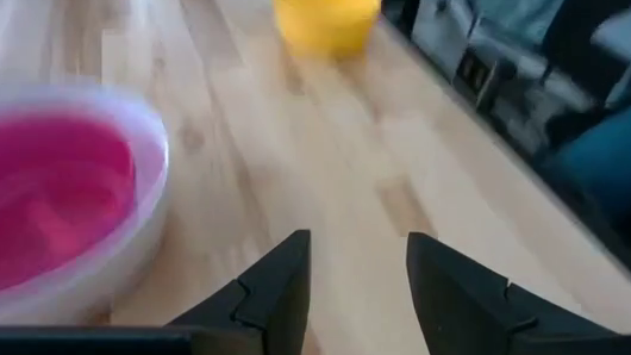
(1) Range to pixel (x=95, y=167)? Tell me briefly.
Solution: Pixel (x=95, y=167) sits about 25.9 cm away.
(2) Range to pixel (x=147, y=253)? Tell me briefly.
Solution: About 21.6 cm from the camera.
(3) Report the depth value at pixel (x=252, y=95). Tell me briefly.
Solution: Its depth is about 37.0 cm.
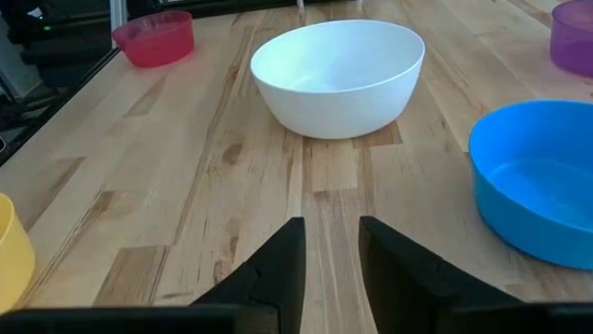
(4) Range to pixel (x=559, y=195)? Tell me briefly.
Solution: Pixel (x=559, y=195) sits about 23.8 cm away.
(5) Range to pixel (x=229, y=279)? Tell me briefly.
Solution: About 6.7 cm from the camera.
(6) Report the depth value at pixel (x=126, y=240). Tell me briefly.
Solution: Its depth is about 26.5 cm.
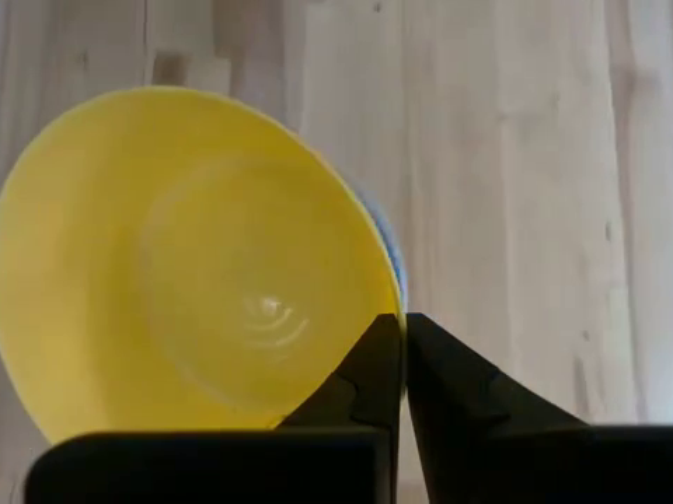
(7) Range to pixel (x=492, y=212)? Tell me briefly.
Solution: Pixel (x=492, y=212) sits about 29.8 cm away.
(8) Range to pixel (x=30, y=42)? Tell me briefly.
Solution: About 27.3 cm from the camera.
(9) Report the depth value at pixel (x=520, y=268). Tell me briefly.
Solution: Its depth is about 29.5 cm.
